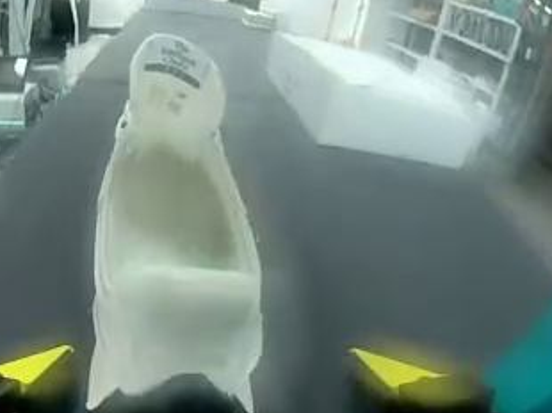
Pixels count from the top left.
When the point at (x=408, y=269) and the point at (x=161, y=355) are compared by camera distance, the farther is the point at (x=408, y=269).
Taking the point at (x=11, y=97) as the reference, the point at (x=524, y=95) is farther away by 1.36 metres.
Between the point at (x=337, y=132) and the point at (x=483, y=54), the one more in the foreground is the point at (x=337, y=132).
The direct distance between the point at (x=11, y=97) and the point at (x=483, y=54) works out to 3.87 metres.
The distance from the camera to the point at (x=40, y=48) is 1.85 metres.
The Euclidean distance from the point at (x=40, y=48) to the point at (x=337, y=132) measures 2.20 metres.
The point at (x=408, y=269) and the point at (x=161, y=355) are 0.27 metres apart.
